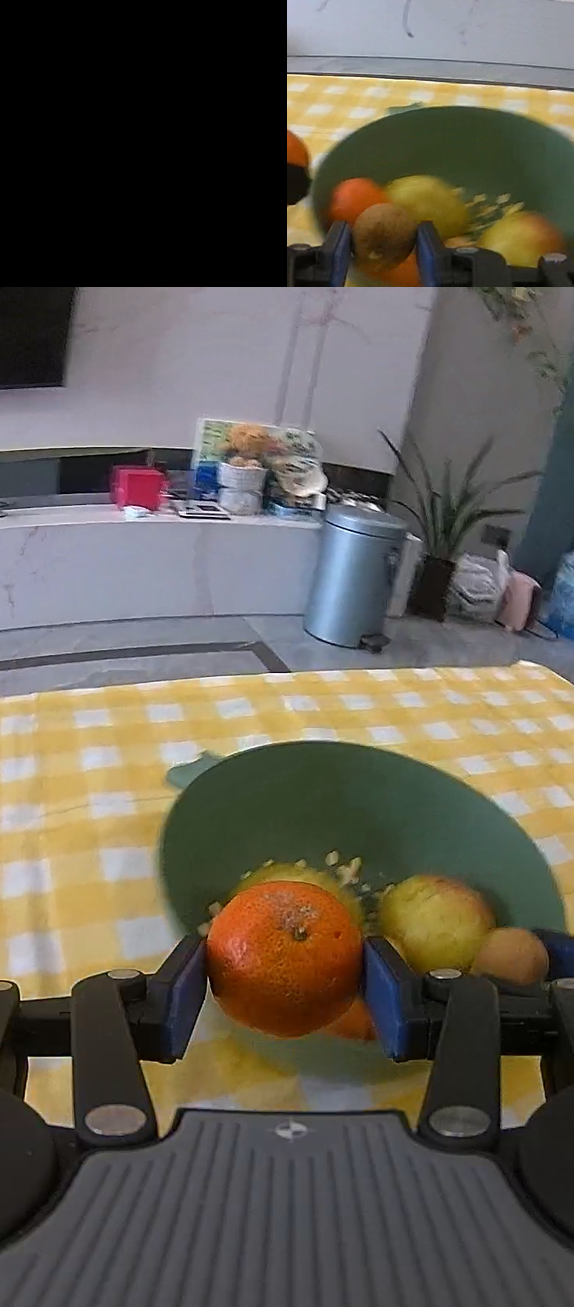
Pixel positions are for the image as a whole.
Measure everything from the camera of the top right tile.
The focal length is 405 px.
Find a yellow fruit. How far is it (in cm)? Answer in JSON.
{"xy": [428, 206], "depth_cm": 26.2}
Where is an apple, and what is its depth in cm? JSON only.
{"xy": [522, 235], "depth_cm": 23.0}
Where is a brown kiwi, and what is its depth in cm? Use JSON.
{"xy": [384, 237], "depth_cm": 13.6}
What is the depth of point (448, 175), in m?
0.336
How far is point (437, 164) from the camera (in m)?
0.333
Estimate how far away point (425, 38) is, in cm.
170.6
